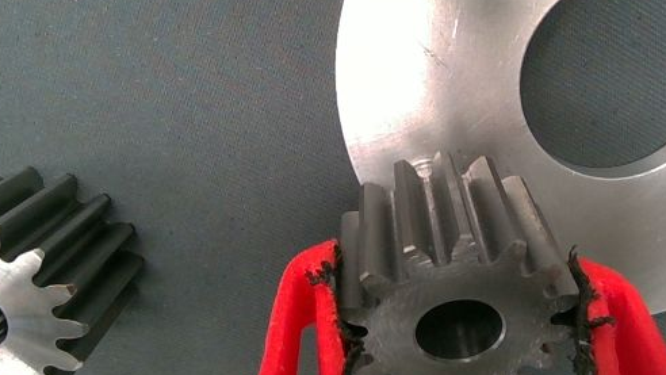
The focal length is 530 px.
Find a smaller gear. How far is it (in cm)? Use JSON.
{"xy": [455, 278], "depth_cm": 8.2}
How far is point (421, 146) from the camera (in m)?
0.132
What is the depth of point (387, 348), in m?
0.088
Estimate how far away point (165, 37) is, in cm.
12.8
